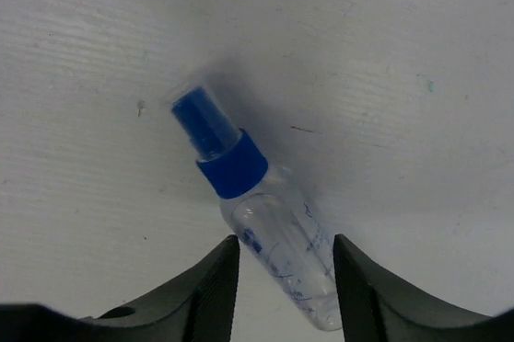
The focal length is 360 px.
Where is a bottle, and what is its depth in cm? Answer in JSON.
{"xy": [265, 210], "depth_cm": 13.8}
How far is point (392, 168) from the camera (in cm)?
16.1
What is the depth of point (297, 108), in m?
0.14
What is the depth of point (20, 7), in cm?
11.6
